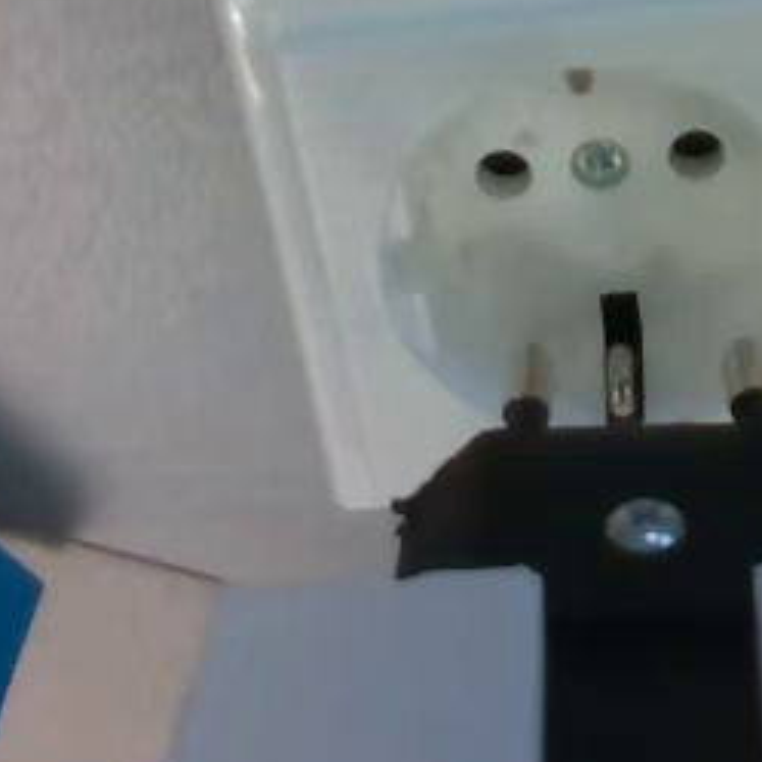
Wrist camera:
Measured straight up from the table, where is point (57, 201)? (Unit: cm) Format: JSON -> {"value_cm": 0.0}
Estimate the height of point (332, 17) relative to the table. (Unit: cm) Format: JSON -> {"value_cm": 5.0}
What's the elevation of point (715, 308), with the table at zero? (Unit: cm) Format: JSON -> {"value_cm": 3.9}
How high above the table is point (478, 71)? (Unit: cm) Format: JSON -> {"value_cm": 5.0}
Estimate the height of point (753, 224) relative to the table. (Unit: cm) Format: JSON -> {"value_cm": 3.7}
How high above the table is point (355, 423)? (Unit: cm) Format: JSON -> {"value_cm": 4.8}
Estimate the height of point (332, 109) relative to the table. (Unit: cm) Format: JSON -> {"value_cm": 5.0}
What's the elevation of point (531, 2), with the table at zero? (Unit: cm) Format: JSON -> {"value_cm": 4.9}
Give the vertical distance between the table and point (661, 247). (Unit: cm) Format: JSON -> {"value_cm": 3.3}
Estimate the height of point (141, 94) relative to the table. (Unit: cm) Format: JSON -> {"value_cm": 0.0}
